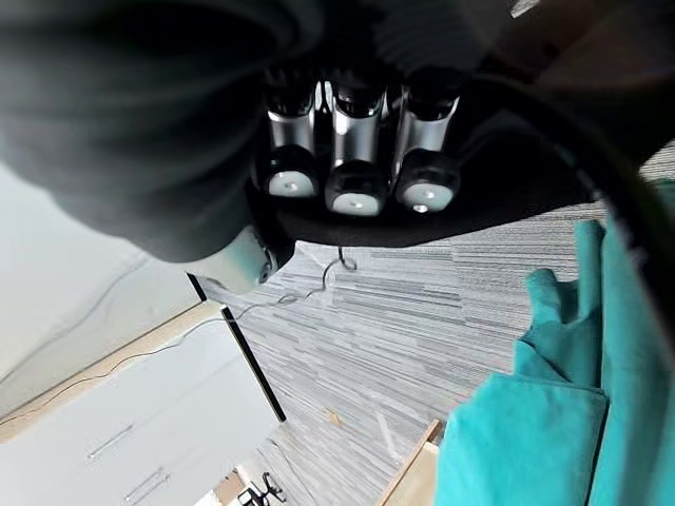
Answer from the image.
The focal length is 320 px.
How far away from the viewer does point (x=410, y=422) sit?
The estimated depth of point (x=410, y=422) from the camera is 145.7cm.
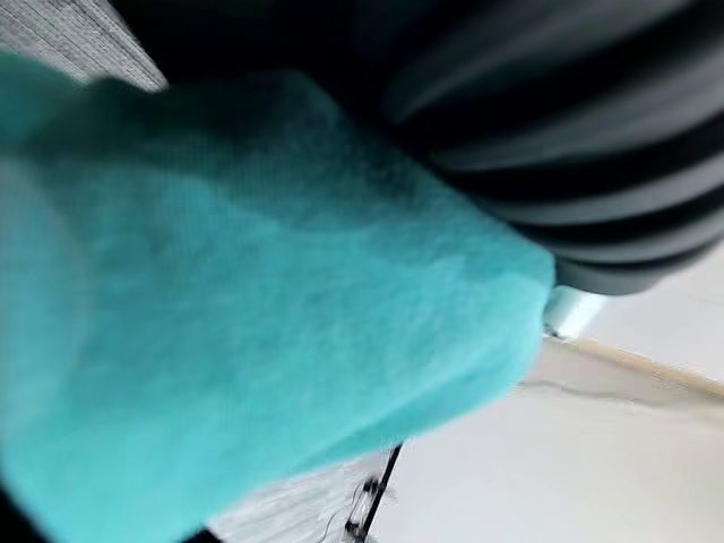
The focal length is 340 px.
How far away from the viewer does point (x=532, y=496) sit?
The estimated depth of point (x=532, y=496) from the camera is 139.7cm.
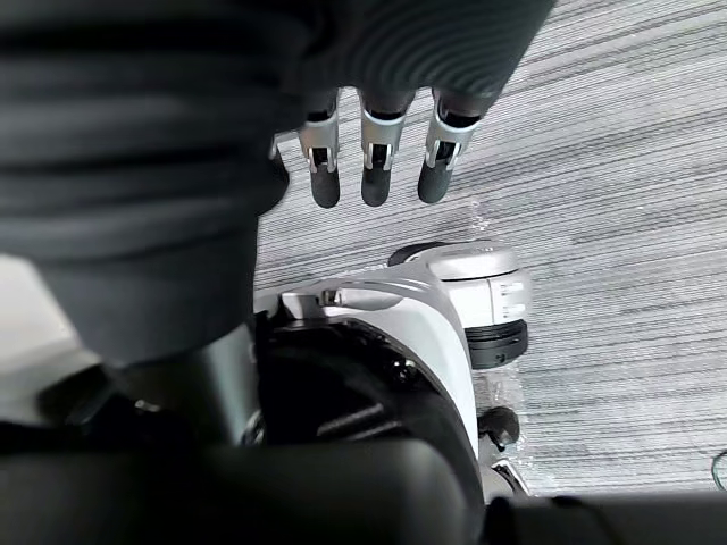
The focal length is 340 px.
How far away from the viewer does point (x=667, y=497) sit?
The estimated depth of point (x=667, y=497) from the camera is 4.3cm.
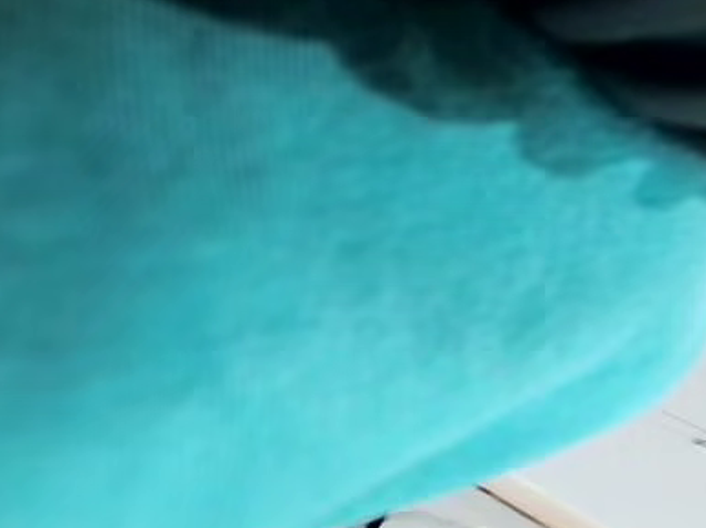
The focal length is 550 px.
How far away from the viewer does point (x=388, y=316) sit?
The estimated depth of point (x=388, y=316) from the camera is 7.4cm.
